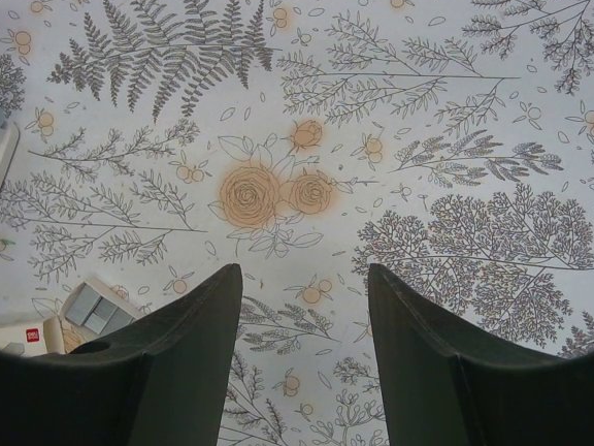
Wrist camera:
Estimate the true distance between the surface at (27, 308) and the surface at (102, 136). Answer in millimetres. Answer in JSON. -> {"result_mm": 130}
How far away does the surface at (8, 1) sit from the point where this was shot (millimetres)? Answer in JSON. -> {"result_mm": 287}
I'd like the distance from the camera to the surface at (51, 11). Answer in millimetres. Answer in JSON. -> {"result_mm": 284}
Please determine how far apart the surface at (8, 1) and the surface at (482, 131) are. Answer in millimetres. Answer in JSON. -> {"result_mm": 338}
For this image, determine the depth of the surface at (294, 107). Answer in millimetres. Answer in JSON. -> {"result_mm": 270}
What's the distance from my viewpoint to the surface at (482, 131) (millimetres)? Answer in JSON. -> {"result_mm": 260}
